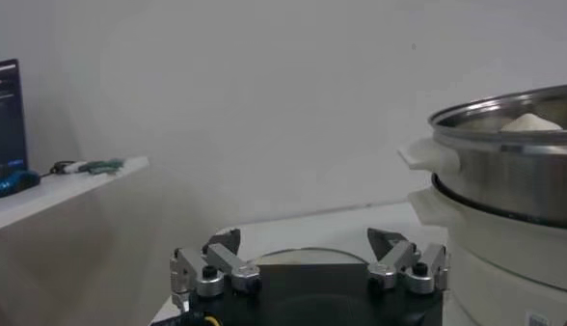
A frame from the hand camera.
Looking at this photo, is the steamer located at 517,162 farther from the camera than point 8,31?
no
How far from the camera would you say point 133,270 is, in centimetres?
about 81.8cm
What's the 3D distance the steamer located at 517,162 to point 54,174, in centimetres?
about 71.2cm
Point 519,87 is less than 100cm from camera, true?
yes
